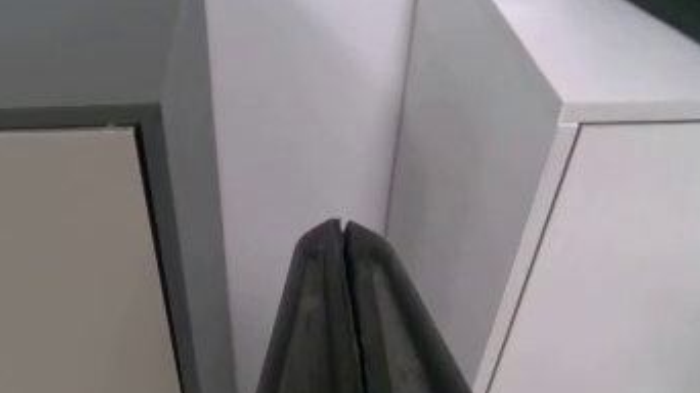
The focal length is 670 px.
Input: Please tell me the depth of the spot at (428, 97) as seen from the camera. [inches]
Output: Around 18.5 in.
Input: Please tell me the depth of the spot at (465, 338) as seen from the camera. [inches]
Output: Around 15.9 in.
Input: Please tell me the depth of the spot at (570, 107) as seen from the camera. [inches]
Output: Around 11.0 in.
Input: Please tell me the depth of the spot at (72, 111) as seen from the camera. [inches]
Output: Around 10.3 in.
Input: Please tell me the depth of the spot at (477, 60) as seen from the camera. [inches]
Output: Around 14.6 in.
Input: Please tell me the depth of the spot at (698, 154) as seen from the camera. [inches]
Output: Around 11.9 in.
